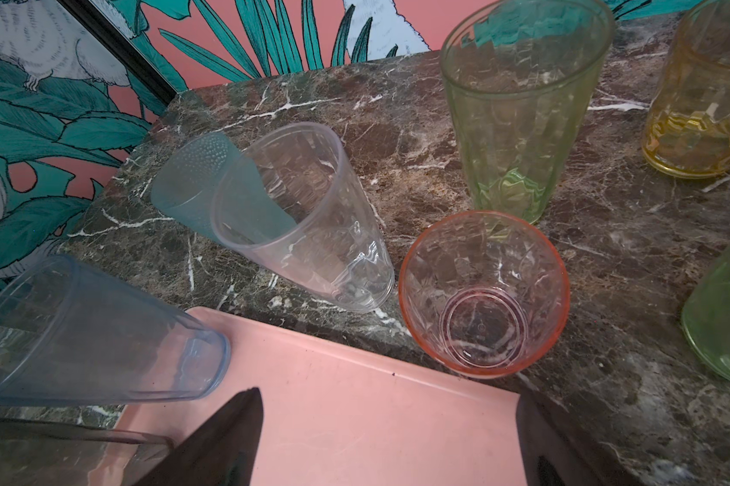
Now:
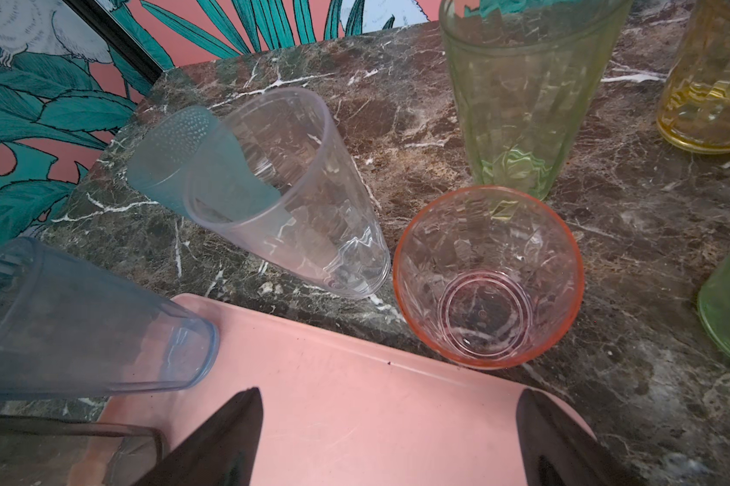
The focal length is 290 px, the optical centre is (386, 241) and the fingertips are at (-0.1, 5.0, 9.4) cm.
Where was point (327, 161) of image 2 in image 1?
[340, 189]
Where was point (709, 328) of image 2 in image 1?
[692, 341]
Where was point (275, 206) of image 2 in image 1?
[295, 230]
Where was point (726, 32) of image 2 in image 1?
[698, 69]
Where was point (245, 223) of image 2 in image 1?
[267, 245]
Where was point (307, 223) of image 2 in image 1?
[319, 242]
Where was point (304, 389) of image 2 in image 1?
[313, 399]
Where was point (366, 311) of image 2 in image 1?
[371, 324]
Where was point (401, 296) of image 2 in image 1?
[405, 311]
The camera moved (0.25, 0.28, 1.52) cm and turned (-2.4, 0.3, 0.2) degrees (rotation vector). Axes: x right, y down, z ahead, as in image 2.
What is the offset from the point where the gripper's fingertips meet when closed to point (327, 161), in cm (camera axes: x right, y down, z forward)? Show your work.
In image 1: (340, 189)
Lens distortion: small, but non-square pixels can throw off triangulation
Depth by eye ≈ 13.2 cm
Right of the camera ≈ -2.7 cm
Down from the camera ≈ -3.4 cm
From the fingertips = (right, down, depth) - fingertips = (-2.7, -3.4, 13.2) - (-0.1, 5.0, 9.4) = (-2.6, -8.4, 3.8) cm
Between the fingers? no
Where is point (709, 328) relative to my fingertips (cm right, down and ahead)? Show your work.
In image 1: (692, 341)
Lens distortion: small
Without the rotation = (692, 341) rotated by (2.4, -0.3, -0.2) degrees = (685, 326)
Parallax in x = 685 - 709 = -24 px
Pixels from centre = 685 - 386 = 299 px
Depth = (focal length × move right - pixels from centre × move ahead) / parallax = (290 × 0.25 - 299 × 1.52) / (-24) = (72.5 - 454.48) / (-24) = -381.98 / (-24) = 15.9 cm
Right of the camera ≈ 17.8 cm
Down from the camera ≈ 4.4 cm
From the fingertips = (right, down, depth) - fingertips = (17.8, 4.4, 15.9) - (-0.1, 5.0, 9.4) = (17.9, -0.6, 6.5) cm
Between the fingers? no
